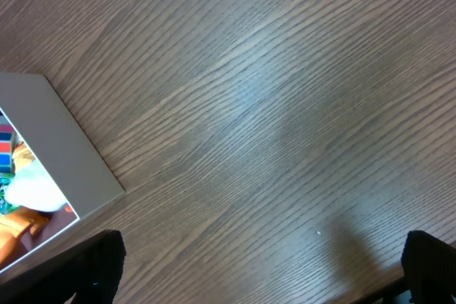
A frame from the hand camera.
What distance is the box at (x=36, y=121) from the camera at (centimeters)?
33.3
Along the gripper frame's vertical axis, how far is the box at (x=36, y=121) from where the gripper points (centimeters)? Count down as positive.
4.8
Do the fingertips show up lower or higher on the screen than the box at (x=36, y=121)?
lower
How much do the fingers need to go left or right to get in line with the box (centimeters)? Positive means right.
-25.5
